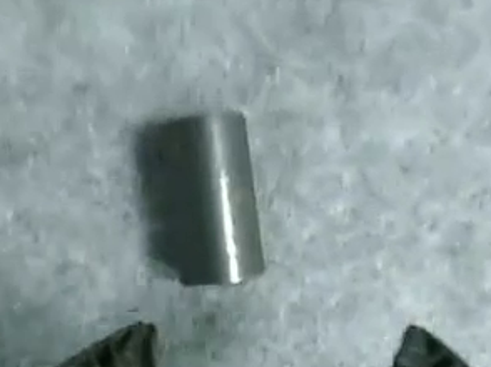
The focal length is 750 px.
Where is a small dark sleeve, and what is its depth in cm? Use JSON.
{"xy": [201, 197], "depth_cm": 14.8}
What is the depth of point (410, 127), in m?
0.162
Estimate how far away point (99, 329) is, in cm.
16.2
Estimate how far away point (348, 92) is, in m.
0.161
